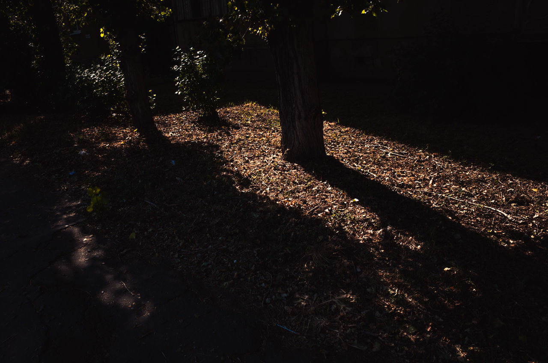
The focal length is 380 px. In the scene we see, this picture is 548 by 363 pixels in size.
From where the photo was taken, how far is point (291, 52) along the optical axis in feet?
17.1

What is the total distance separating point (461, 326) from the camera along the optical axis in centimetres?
276

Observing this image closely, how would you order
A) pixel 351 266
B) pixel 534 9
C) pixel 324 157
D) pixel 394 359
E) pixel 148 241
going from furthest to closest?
1. pixel 534 9
2. pixel 324 157
3. pixel 148 241
4. pixel 351 266
5. pixel 394 359

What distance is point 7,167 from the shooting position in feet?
21.7

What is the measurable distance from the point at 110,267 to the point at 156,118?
20.2 ft

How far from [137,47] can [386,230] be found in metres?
6.24

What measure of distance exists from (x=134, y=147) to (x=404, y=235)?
512cm

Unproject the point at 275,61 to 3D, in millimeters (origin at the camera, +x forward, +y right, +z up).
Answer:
(5488, 16, 1749)

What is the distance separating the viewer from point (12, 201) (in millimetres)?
5309

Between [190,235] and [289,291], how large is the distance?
1464 mm

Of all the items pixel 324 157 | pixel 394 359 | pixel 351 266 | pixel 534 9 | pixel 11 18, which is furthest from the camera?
pixel 11 18

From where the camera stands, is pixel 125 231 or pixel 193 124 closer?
pixel 125 231

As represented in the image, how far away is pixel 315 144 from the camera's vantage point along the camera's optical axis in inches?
224

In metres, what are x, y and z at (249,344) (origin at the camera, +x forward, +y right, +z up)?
(2.76, -0.18, -1.20)

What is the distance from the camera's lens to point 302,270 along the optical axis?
3.46 metres

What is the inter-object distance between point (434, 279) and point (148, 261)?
2.72m

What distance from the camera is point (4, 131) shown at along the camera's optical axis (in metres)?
8.89

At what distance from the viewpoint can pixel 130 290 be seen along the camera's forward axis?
3387mm

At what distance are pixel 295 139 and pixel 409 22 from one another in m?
7.05

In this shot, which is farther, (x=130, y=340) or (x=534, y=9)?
(x=534, y=9)

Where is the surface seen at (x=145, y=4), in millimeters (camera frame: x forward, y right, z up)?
(7961, -2719, 3745)

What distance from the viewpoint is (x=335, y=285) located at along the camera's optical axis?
10.7 ft
